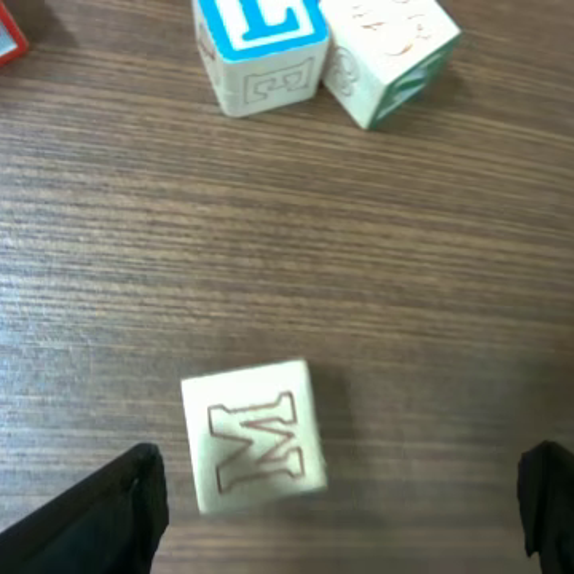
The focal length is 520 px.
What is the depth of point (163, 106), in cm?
16.0
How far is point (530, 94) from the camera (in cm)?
18.9
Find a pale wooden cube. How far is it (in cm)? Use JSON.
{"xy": [394, 34], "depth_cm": 14.6}
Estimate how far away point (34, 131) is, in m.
0.15
